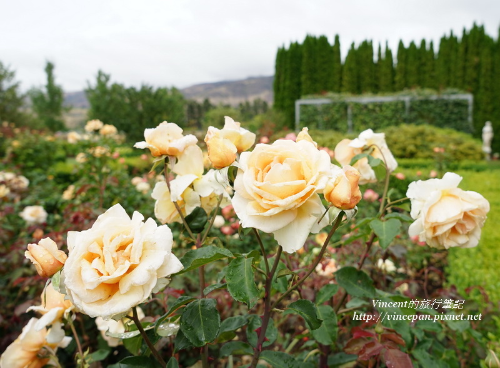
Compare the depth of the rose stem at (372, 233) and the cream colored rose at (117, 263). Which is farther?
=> the rose stem
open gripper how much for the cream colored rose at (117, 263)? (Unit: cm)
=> approximately 11.1 cm
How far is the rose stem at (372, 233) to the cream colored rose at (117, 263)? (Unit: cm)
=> approximately 26.8 cm
